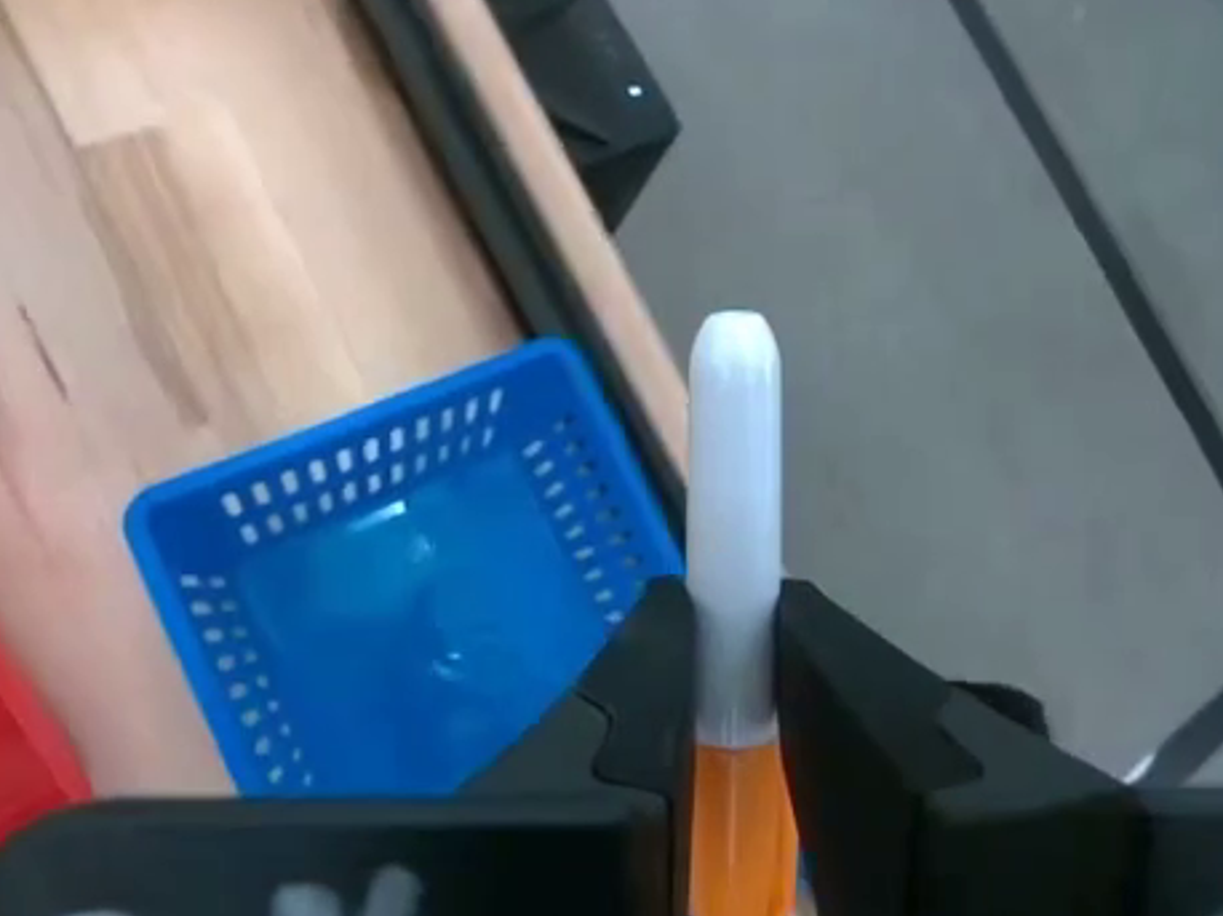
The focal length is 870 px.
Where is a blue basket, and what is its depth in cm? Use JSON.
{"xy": [399, 564], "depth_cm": 25.5}
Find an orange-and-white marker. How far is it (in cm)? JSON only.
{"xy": [743, 818], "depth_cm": 10.0}
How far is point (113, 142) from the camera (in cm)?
25.6
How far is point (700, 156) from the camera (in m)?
1.358
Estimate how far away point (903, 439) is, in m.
1.362
